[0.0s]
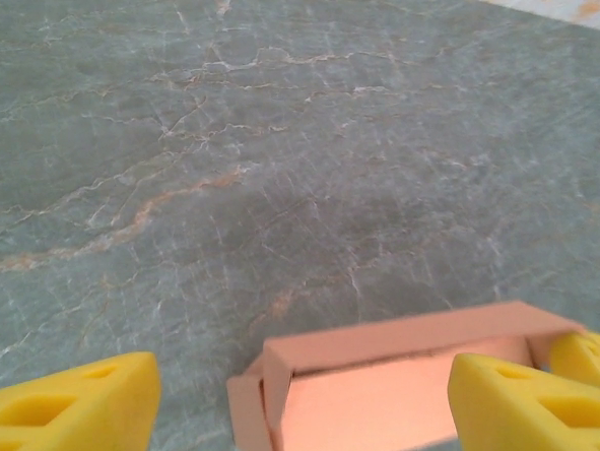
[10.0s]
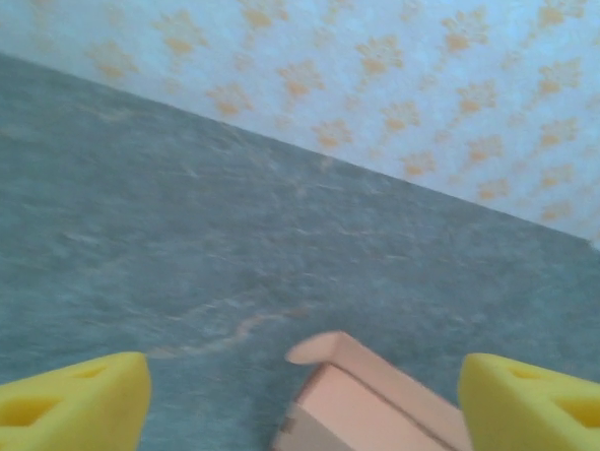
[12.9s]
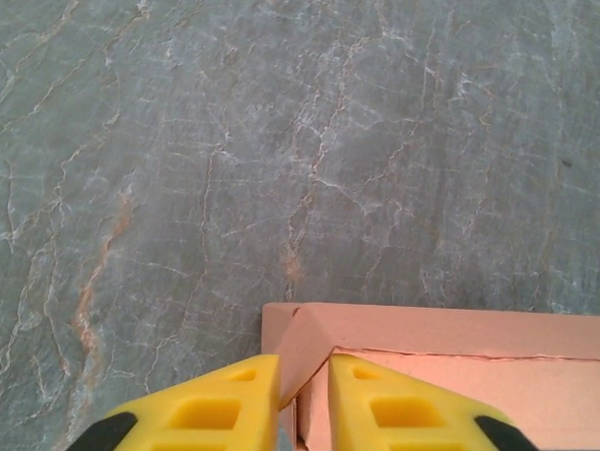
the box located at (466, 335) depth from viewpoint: 12.7 cm.
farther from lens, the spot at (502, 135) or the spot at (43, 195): The spot at (502, 135).
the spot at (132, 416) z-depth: 6.4 cm.
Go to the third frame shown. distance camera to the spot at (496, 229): 27.7 cm.
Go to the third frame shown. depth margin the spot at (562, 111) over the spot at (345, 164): 6.4 cm.
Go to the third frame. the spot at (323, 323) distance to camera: 11.3 cm.
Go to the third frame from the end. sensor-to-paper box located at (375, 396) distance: 18.3 cm.
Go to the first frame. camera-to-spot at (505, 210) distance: 38.0 cm.
